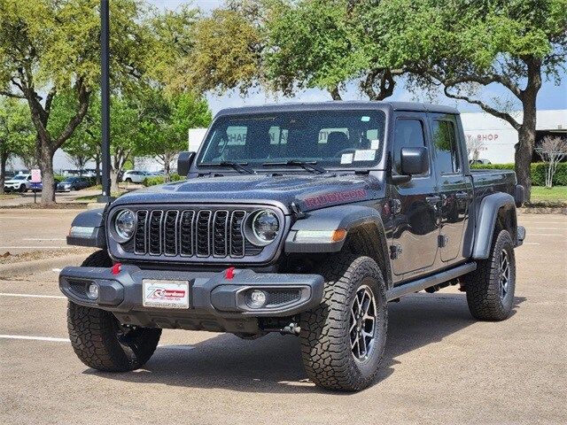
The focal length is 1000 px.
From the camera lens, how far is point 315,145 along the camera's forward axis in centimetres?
773

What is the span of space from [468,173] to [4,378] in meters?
4.60

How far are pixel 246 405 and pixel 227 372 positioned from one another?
1121mm

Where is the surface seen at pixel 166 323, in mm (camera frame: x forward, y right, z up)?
(6461, -756, -722)

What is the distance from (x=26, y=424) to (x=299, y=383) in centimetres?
192

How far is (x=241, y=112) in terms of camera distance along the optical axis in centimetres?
818

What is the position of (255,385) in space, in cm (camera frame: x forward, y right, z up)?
(670, -19, -117)

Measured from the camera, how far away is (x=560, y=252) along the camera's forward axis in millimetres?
16703

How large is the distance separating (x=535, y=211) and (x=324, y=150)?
927 inches

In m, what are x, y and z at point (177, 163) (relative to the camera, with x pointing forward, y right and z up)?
(8.12, -0.86, 0.40)

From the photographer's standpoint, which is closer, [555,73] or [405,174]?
[405,174]

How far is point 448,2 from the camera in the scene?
1163 inches

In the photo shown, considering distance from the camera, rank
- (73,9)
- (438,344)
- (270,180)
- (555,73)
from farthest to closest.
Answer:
(73,9)
(555,73)
(438,344)
(270,180)

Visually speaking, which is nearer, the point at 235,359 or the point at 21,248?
the point at 235,359

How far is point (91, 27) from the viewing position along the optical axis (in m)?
36.6

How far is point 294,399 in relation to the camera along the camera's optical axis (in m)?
6.22

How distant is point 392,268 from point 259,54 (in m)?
28.2

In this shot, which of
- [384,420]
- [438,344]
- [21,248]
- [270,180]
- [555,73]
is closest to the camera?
[384,420]

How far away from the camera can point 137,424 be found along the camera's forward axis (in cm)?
559

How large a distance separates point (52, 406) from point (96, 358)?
929 millimetres

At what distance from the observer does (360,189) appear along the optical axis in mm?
7012

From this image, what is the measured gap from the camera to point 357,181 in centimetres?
712

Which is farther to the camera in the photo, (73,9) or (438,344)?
(73,9)
